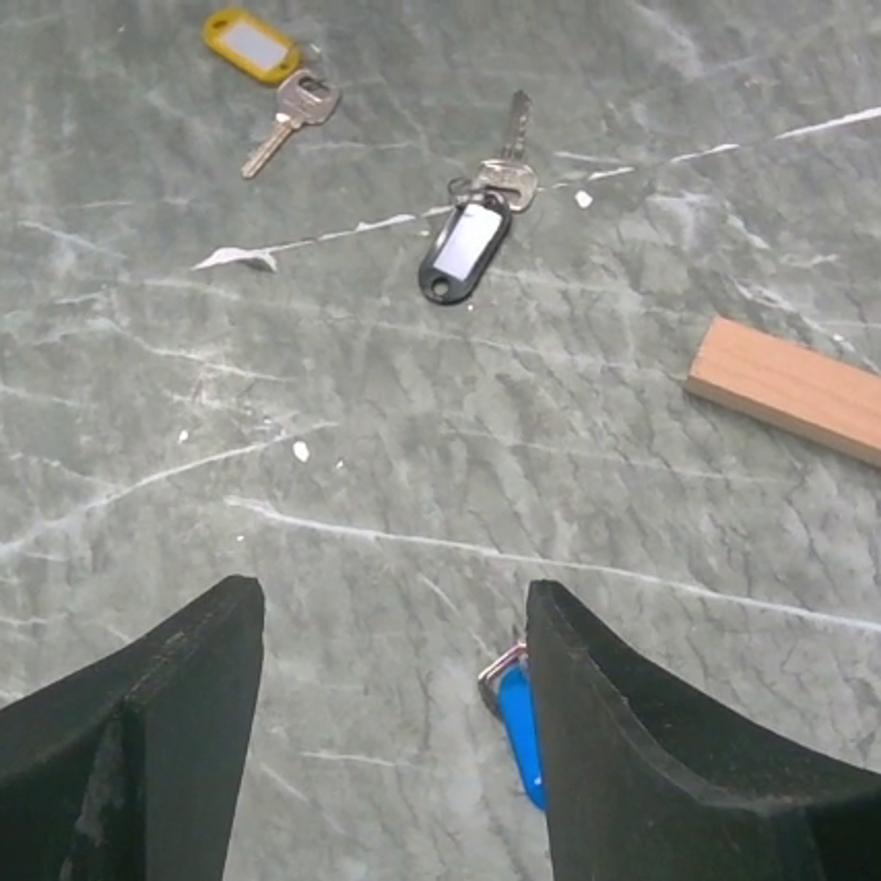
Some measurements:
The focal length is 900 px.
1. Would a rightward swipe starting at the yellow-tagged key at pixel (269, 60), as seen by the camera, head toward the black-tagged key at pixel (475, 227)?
yes
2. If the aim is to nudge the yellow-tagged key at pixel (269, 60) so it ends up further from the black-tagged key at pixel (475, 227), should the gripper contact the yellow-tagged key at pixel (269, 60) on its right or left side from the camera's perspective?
right
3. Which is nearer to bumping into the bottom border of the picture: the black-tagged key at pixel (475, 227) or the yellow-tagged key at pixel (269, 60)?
the black-tagged key
